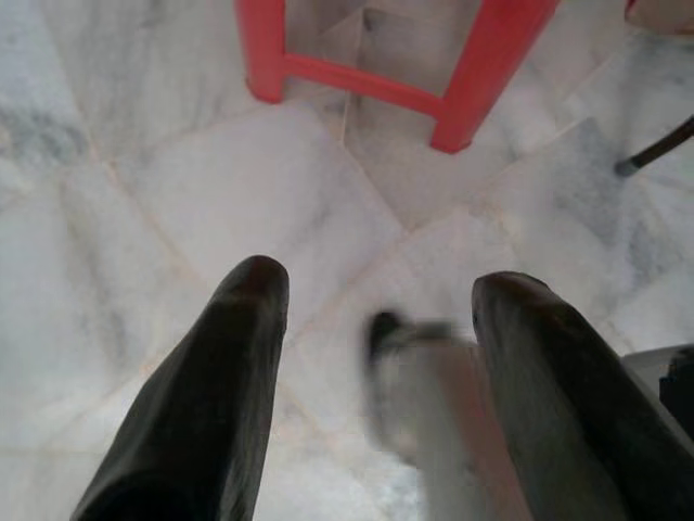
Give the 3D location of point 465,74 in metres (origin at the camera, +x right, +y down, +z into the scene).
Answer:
(0.119, -0.191, 0.457)

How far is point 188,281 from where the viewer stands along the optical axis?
2.127ft

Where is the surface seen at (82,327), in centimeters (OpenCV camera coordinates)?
(-39.4, 10.0, 64.7)

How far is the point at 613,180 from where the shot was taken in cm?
67.9

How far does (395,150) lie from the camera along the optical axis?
0.659 meters

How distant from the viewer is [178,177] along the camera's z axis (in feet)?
2.141

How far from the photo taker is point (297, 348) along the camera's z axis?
646mm

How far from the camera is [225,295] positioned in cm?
7.9

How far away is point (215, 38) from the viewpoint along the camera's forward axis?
2.155ft

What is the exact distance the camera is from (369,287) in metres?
0.654

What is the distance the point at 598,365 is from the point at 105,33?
31.42 inches

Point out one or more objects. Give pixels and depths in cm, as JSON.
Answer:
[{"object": "marble floor", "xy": [164, 185], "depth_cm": 65.2}]

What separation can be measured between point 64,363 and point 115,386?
8.3 cm

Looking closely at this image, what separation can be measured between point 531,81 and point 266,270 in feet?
2.318

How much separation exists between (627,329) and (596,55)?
1.390 feet
